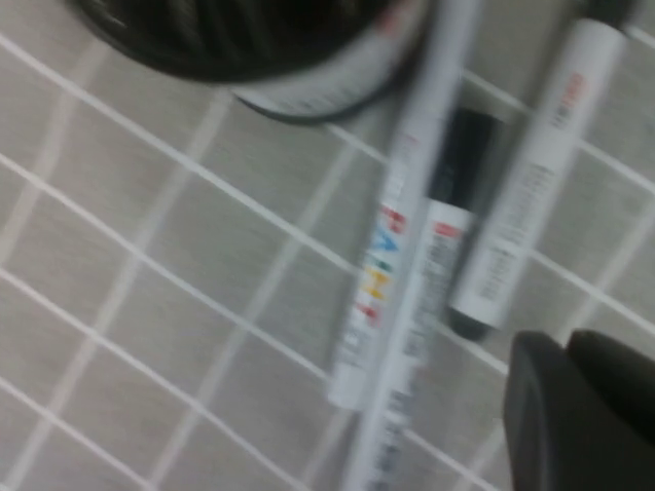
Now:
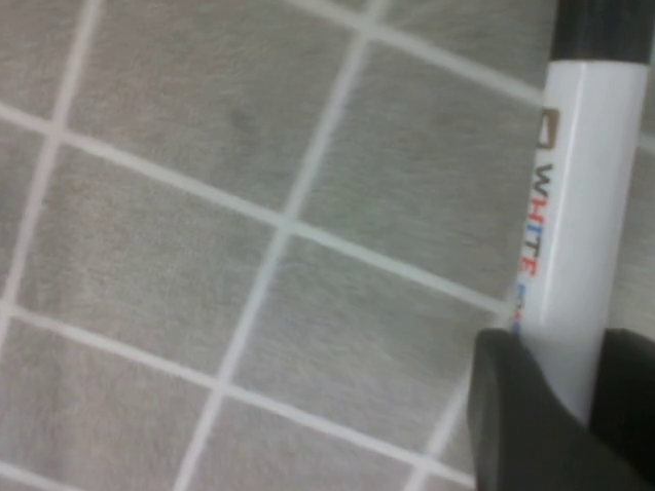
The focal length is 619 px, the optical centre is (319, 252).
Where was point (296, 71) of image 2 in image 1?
out of view
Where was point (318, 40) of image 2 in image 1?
out of view
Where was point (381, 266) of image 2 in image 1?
out of view
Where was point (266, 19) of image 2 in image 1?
out of view
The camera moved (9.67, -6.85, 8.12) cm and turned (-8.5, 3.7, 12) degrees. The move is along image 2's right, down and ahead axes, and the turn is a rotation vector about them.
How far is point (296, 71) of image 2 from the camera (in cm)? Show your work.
In image 1: out of view, so can't triangulate
Estimated depth ≈ 12.4 cm
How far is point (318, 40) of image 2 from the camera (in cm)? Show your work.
In image 1: out of view, so can't triangulate
Estimated depth ≈ 12.2 cm
